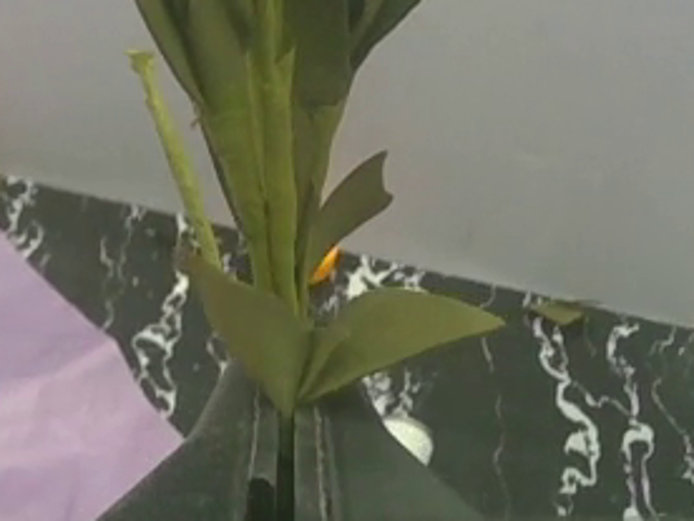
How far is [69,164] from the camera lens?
2.582 feet

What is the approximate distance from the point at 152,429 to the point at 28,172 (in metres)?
0.255

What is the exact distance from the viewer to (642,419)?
0.742 meters

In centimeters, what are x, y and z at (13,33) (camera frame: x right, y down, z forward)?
(-22.6, -15.4, 72.6)

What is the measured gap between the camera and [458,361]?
74.6 centimetres

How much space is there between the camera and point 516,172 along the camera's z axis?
0.766 metres

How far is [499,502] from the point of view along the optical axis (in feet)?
2.158

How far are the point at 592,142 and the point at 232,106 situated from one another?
0.659 meters

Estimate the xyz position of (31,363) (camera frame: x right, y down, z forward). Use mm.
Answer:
(-191, 62, 653)

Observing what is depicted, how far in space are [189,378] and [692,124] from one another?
371mm

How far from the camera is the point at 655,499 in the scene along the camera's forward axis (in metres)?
0.688

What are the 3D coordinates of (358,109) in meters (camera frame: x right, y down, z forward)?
(0.007, -0.104, 0.747)

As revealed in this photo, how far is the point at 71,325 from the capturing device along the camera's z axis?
68.5 cm

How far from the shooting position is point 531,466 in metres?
0.687

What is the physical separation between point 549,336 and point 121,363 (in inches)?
12.09

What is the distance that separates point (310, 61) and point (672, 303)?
749mm

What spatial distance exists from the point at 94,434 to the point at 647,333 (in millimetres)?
413

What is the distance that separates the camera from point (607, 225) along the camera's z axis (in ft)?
2.582
